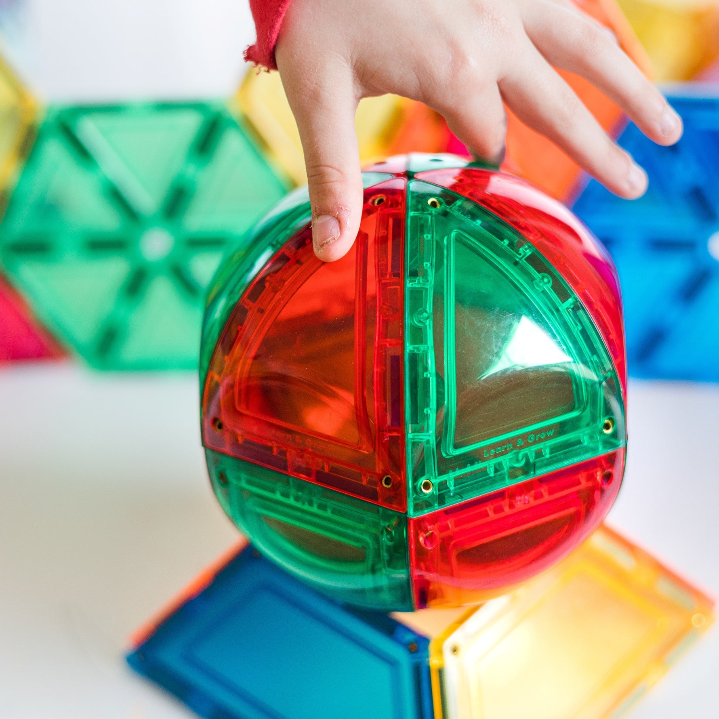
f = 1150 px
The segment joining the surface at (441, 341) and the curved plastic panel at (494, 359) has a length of 0.5 inches.
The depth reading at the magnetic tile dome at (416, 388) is 11.0 inches.
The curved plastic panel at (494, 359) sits 11.1 inches from the camera.
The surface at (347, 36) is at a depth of 11.5 inches.
